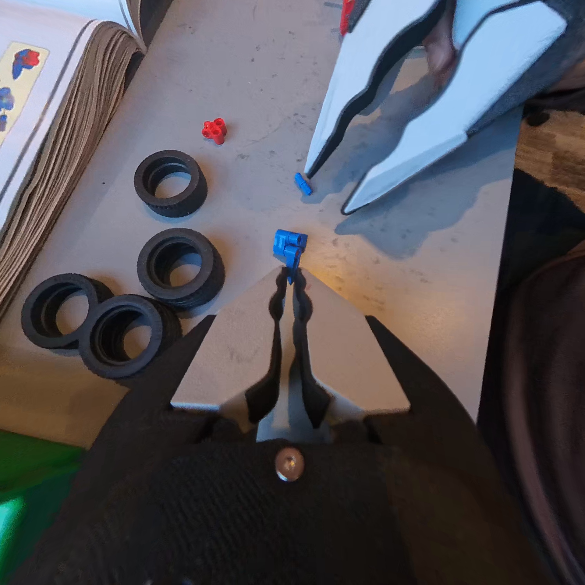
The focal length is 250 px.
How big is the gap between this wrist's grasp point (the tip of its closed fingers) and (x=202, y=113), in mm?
142

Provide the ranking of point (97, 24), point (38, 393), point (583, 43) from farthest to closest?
point (97, 24) > point (38, 393) > point (583, 43)

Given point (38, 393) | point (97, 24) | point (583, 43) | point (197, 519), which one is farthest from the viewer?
point (97, 24)

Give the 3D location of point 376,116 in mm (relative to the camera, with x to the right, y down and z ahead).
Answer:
(63, -132, 185)

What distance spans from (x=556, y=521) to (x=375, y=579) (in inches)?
8.03

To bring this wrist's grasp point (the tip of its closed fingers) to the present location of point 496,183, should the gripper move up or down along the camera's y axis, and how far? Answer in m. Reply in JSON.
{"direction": "up", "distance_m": 0.061}

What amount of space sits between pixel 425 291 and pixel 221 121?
0.18m

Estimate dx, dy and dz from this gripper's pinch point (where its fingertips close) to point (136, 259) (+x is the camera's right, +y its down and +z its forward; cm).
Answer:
(-10.0, -0.6, 0.5)

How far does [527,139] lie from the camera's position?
1003mm

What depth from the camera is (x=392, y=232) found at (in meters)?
0.16

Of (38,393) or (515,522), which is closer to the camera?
(515,522)

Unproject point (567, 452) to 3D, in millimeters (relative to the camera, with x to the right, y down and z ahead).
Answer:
(164, 96, 146)

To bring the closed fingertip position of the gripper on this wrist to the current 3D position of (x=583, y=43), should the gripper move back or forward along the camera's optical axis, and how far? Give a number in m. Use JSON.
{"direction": "back", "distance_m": 0.064}

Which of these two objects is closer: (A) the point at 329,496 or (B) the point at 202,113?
(A) the point at 329,496

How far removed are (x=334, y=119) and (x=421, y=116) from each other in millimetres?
42

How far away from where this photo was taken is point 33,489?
0.278ft

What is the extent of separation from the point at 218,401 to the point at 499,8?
17.2 centimetres

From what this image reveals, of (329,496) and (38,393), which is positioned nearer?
(329,496)

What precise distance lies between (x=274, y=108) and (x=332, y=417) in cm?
21.2

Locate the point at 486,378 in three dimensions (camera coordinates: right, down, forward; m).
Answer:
(0.166, 0.074, 0.211)

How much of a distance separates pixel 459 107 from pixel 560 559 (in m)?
0.25

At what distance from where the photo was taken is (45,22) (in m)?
0.16

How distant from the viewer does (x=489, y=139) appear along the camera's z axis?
0.588 feet

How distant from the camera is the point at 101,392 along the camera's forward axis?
13.8cm

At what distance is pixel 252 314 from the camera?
0.313 ft

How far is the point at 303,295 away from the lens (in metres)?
0.11

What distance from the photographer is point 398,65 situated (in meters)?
0.14
